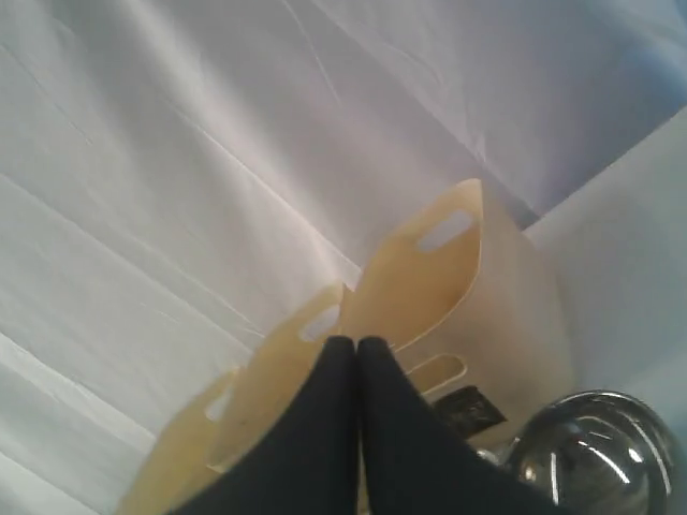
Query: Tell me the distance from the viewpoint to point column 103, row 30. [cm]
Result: 69.4 cm
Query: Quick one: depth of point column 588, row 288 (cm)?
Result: 58.7 cm
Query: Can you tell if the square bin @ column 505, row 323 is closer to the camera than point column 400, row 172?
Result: Yep
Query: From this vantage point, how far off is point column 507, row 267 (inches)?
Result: 17.7 in
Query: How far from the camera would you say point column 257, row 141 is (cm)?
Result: 74.7 cm
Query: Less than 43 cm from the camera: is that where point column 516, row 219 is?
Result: Nope
